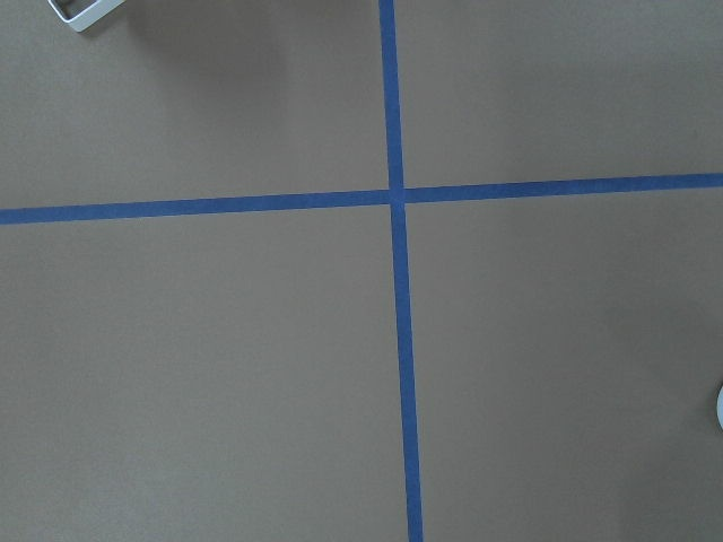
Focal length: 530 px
**Camera-to-surface at x=607, y=111 range in cm?**
35.3 centimeters

**distance from camera to the surface at x=197, y=366 in cm?**
35.2 centimeters

**what is distance between the surface at x=278, y=236 and the surface at x=628, y=418
[cm]**
26.8 centimeters

**So how far away from us is the surface at x=225, y=293 in this picture in cm?**
35.1 centimeters

**How far does the surface at x=399, y=110 lie from the point of view of this shot in cm?**
35.0 centimeters

**Camera distance of the surface at x=424, y=200 in cm?**
35.2 centimeters

